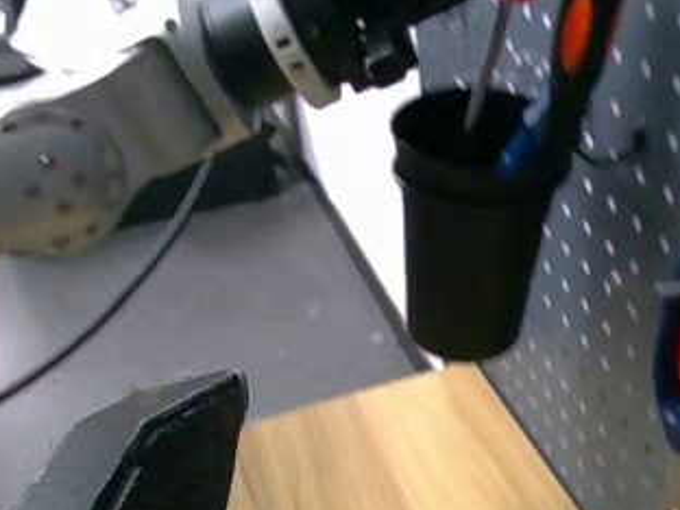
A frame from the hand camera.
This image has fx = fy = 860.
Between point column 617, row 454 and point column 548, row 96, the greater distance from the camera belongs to point column 617, row 454.
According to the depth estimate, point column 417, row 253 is 40.0 centimetres from the camera.
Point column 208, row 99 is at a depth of 34.5 centimetres.
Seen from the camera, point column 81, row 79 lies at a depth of 33.3 centimetres.
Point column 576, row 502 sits 54.1 centimetres from the camera.
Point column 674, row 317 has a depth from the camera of 28.4 centimetres.
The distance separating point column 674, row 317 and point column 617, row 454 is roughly 23.0 centimetres.
